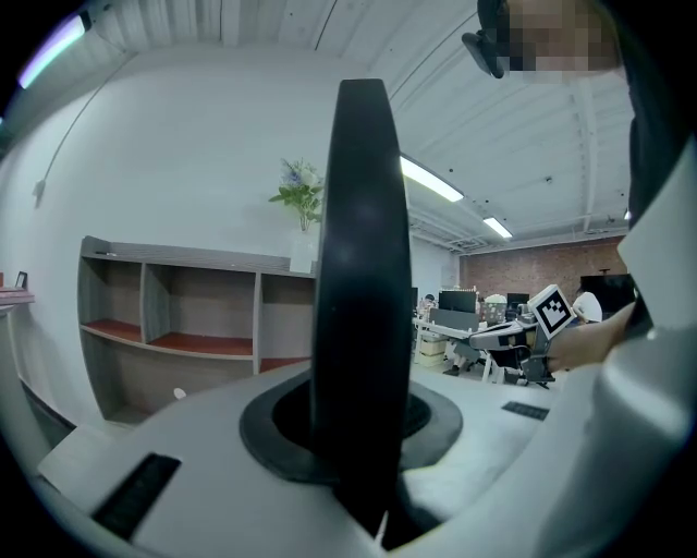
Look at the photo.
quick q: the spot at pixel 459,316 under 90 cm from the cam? No
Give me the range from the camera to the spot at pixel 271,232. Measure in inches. 19.7 in
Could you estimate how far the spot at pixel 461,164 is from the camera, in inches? 68.1 in
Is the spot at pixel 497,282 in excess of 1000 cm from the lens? No
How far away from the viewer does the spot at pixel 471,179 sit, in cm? 197.7 cm
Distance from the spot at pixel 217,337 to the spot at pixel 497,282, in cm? 632.6 cm
